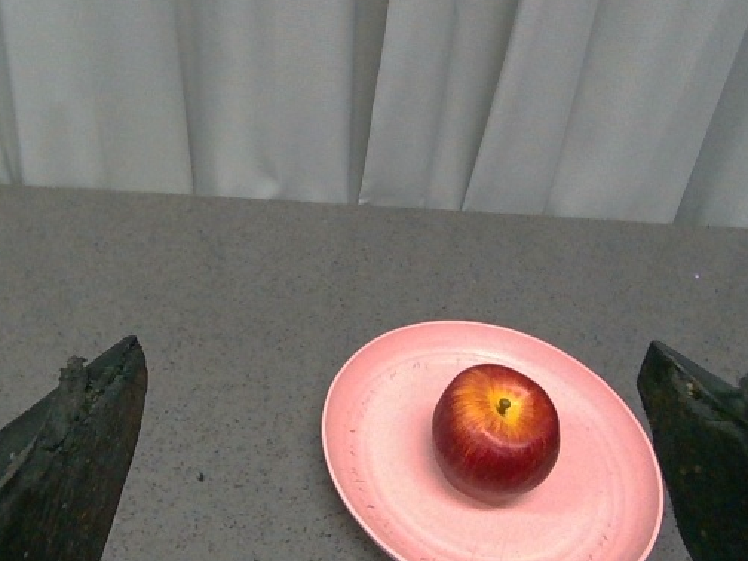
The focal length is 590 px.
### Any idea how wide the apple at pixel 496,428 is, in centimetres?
approximately 7.5 cm

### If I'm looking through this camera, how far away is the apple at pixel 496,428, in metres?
approximately 0.349 m

